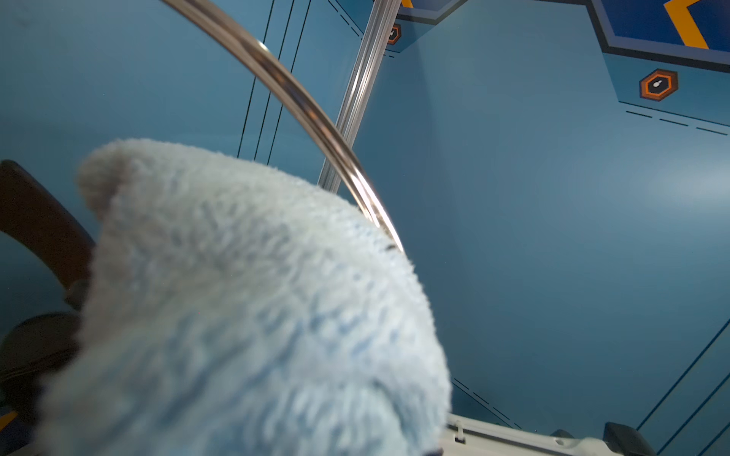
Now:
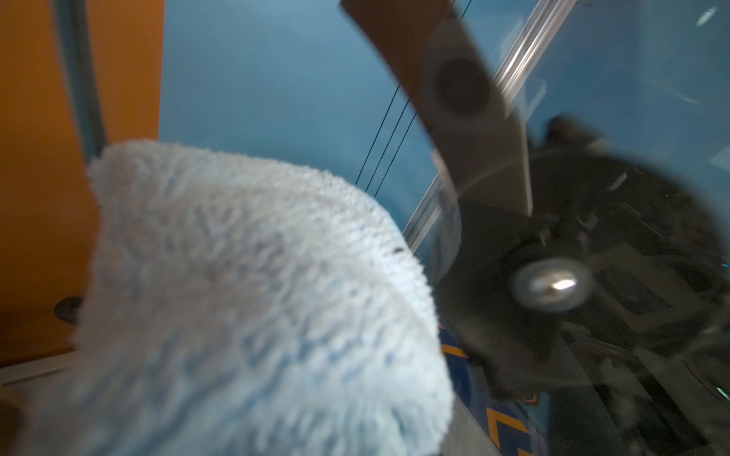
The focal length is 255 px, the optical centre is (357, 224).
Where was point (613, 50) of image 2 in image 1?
[416, 87]
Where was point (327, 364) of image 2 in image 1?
moved
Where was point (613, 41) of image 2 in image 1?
[415, 80]
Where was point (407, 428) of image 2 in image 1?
moved
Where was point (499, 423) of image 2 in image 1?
hidden
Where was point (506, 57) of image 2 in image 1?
[346, 92]
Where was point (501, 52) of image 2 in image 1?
[340, 88]
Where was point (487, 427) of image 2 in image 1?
hidden
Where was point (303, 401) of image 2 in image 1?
moved
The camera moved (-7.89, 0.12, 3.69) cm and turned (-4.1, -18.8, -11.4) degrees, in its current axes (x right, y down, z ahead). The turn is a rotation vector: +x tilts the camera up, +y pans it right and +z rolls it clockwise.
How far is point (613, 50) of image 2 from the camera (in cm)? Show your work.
Match in image 1: (416, 87)
Lens distortion: small, but non-square pixels can throw off triangulation
Depth by eye: about 45.7 cm
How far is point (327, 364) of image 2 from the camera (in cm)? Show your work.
Match in image 1: it moved, so can't triangulate
Depth by eye: about 4.7 cm
